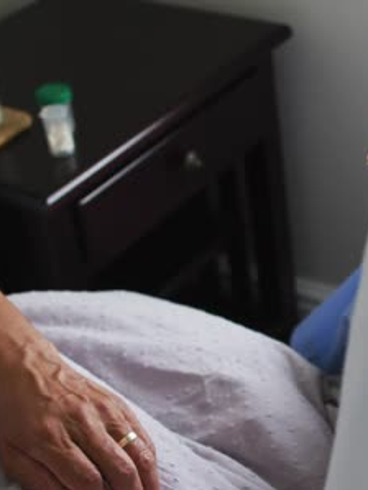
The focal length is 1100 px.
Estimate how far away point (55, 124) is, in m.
1.44
